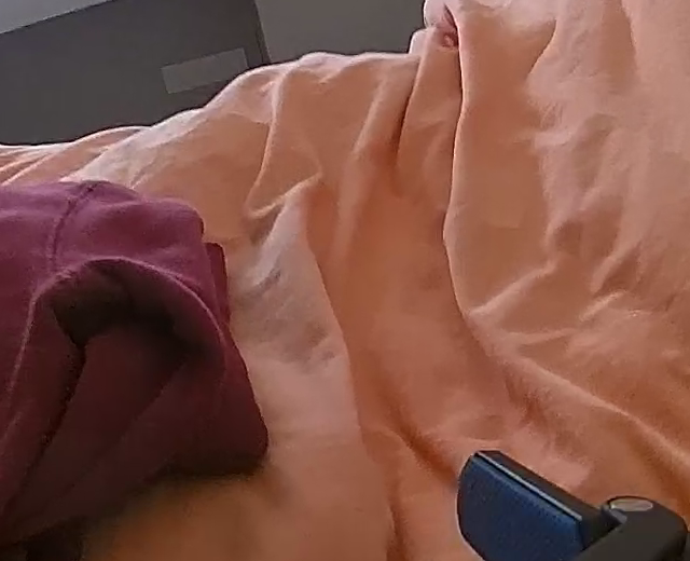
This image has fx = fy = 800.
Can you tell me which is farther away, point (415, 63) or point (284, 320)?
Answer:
Point (415, 63).
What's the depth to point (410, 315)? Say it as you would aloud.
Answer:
Thirty centimetres.
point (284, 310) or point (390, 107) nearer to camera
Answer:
Point (284, 310).
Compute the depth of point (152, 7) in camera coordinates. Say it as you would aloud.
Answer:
Two hundred twenty-five centimetres.
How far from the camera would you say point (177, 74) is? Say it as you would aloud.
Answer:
Two hundred thirty-four centimetres.
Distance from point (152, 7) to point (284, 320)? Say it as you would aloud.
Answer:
Two hundred twenty-one centimetres.
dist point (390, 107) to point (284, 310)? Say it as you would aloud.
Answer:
Seventeen centimetres.
